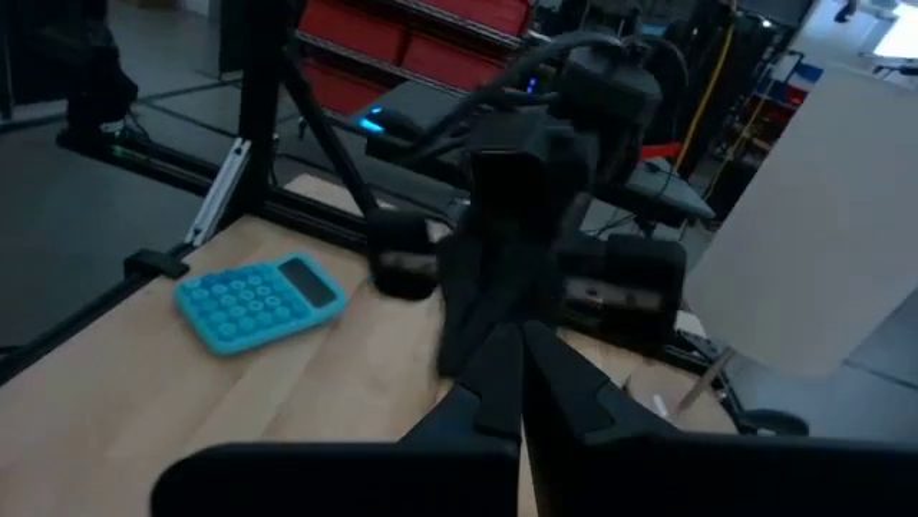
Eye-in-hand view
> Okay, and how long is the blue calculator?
About 15.7 centimetres, I think.
